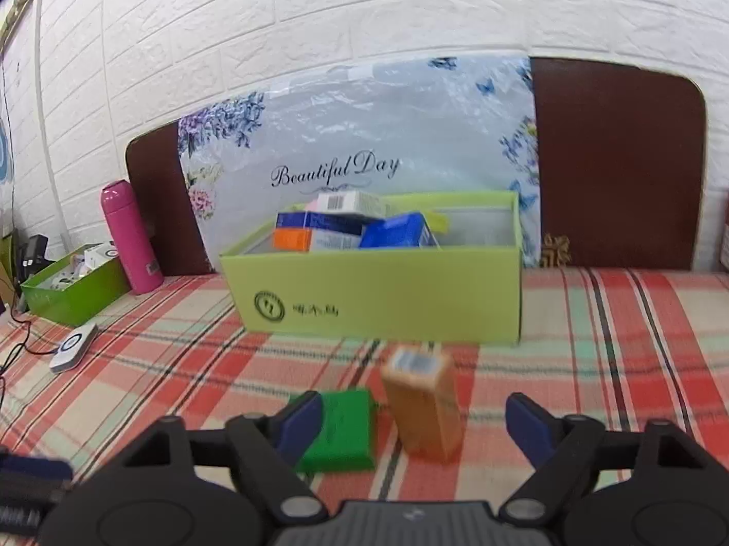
Give me the depth of the tan box seen at x=418, y=380.
a: 0.692 m b: 0.091 m c: 0.351 m d: 0.178 m
d
The tan box seen at x=418, y=380 to the light-green box seen at x=444, y=294, how far?
a: 0.043 m b: 0.025 m c: 0.126 m d: 0.073 m
c
Compute the depth of the pink tumbler seen at x=118, y=202 in camera coordinates.
a: 0.453 m b: 0.707 m c: 1.106 m d: 0.290 m
a
width of the tan box seen at x=418, y=380?
a: 0.081 m b: 0.053 m c: 0.023 m d: 0.035 m
d
